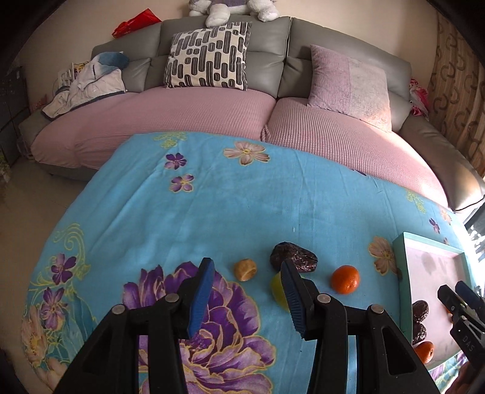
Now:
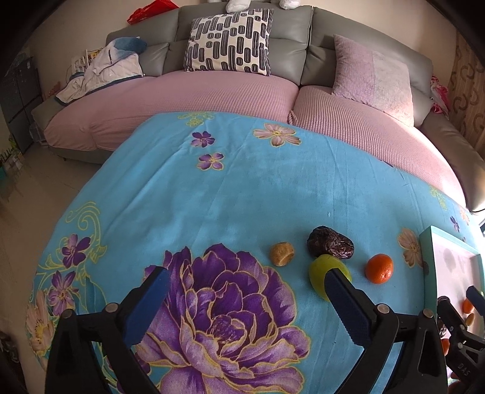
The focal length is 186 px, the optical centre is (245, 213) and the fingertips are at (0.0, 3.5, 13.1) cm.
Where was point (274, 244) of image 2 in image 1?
[238, 261]
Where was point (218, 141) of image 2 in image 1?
[190, 163]
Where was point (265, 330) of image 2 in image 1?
[231, 339]
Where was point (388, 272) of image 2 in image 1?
[354, 282]
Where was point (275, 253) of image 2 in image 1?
[237, 269]
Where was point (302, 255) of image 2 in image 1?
[265, 270]
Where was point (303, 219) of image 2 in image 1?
[268, 236]
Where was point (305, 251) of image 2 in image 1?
[268, 267]
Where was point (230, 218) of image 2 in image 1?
[198, 238]
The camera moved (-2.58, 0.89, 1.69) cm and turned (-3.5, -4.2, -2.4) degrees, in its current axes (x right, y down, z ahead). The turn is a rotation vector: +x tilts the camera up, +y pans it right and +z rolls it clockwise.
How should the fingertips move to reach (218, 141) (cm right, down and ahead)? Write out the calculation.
Same point in image 1: (190, 163)
Lens distortion: too large to triangulate
Estimated depth ≈ 29.3 cm
Right of the camera ≈ -4.5 cm
Down from the camera ≈ -12.1 cm
From the fingertips = (right, down, depth) − fingertips = (-4.5, -12.1, 29.3) − (0.0, 3.5, 13.1) = (-4.5, -15.6, 16.2) cm
Between the fingers? no
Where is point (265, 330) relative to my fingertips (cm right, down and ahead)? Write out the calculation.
Same point in image 1: (231, 339)
Lens distortion: too large to triangulate
Estimated depth ≈ 14.5 cm
Right of the camera ≈ 1.8 cm
Down from the camera ≈ 10.6 cm
From the fingertips = (right, down, depth) − fingertips = (1.8, 10.6, 14.5) − (0.0, 3.5, 13.1) = (1.8, 7.1, 1.4) cm
Between the fingers? no
